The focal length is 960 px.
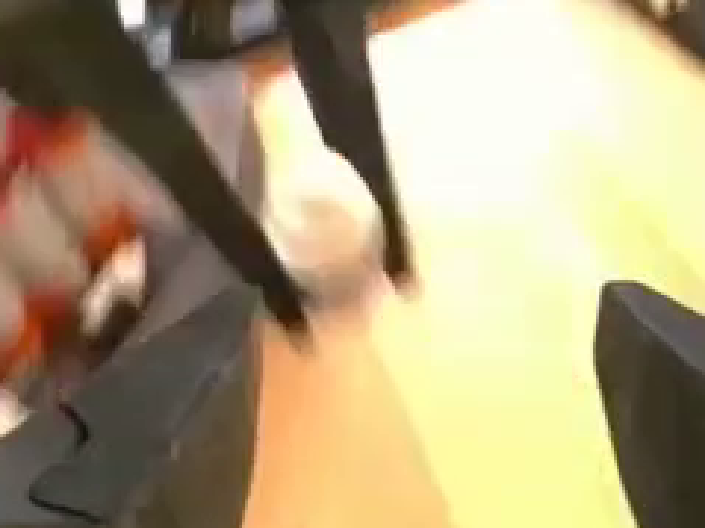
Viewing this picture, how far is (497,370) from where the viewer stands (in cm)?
36.0

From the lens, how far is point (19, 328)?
0.362 metres

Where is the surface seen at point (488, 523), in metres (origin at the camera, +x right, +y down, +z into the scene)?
(0.044, 0.083, 0.317)

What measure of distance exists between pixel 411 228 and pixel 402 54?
150 millimetres

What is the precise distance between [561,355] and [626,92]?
0.539 feet

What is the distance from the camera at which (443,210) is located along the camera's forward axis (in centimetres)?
43.2

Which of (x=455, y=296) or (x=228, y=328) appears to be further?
(x=455, y=296)

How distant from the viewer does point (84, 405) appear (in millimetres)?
78

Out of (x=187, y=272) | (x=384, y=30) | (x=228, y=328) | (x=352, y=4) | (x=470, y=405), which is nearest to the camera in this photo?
(x=228, y=328)

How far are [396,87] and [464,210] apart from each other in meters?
0.116

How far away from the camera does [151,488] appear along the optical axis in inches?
2.83

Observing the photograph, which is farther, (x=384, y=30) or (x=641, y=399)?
(x=384, y=30)

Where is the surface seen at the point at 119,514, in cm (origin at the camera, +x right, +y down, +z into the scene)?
(-1.6, 1.7, 6.6)

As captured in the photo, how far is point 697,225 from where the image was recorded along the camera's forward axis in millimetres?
384

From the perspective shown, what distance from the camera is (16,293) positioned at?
359 millimetres

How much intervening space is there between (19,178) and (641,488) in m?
0.296

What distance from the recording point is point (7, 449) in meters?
0.071

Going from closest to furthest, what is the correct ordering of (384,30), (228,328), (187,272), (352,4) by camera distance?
(228,328)
(352,4)
(187,272)
(384,30)

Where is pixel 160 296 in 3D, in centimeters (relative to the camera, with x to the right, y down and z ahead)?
(-8.0, 1.3, 40.1)

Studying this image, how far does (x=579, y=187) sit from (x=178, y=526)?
0.361 meters

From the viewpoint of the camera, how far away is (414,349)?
1.239 ft

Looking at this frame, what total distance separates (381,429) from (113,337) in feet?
0.396
